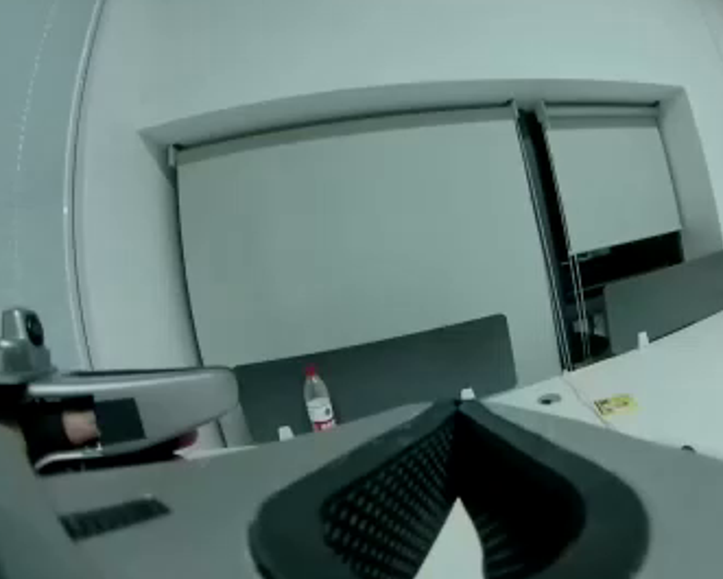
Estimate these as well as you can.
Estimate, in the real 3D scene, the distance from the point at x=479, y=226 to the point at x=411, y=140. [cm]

Just about 39 centimeters.

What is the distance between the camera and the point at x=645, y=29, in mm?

It's roughly 815 millimeters from the lens.

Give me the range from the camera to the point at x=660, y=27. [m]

That's 0.80 meters.

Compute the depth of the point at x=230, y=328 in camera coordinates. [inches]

Close to 45 inches.

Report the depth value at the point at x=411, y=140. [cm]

Maybe 107 centimeters.

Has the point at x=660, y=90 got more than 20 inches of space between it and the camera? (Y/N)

Y.

